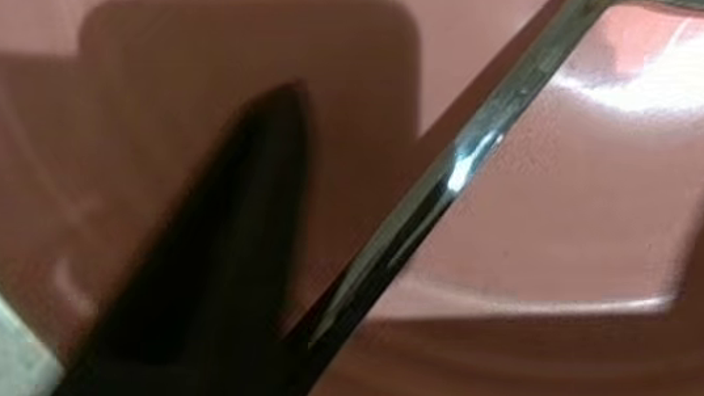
How far off is the point at x=639, y=121 from whoever took this picture?
A) 1258 millimetres
B) 269 millimetres
C) 125 millimetres
D) 582 millimetres
C) 125 millimetres
From the camera, how far is the point at x=4, y=64?
A) 254 millimetres
B) 136 millimetres
B) 136 millimetres
How far from the camera would you say the point at x=506, y=150 is?
A) 30 millimetres
B) 127 millimetres
C) 62 millimetres
B) 127 millimetres
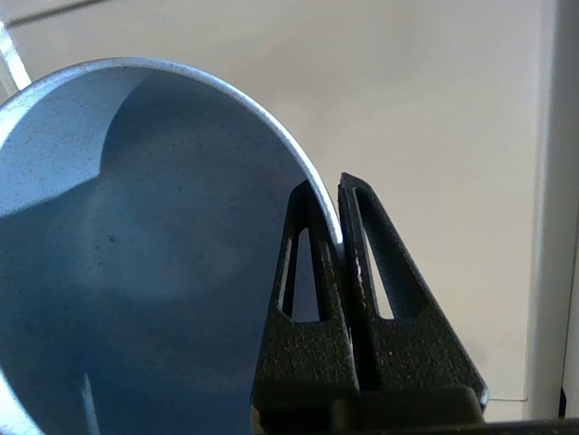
How far off is the bowl located at x=112, y=258 from whoever took this picture?
A) 170 millimetres
B) 242 millimetres
C) 489 millimetres
D) 344 millimetres
A) 170 millimetres
From the camera, how far is the point at x=85, y=289?
A) 279 millimetres
B) 167 millimetres
B) 167 millimetres
How far from the camera would you say the point at x=542, y=390 is?
A) 147 millimetres
B) 40 millimetres
C) 281 millimetres
D) 77 millimetres
C) 281 millimetres
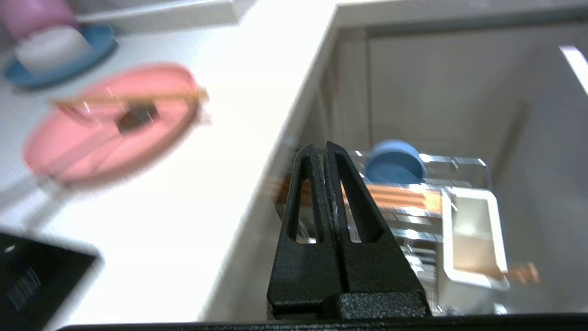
How far off is the bowl located at x=395, y=162 from whoever took this picture?
A) 551 millimetres
B) 5158 millimetres
C) 1161 millimetres
D) 2447 millimetres
A) 551 millimetres
From the camera, how far is the darker blue plate located at x=61, y=71?
A) 1072 millimetres
B) 524 millimetres
B) 524 millimetres
How far from the camera would you say the pink plate located at x=110, y=122 is?
A) 748 millimetres
B) 348 millimetres
C) 1608 millimetres
D) 3456 millimetres
B) 348 millimetres
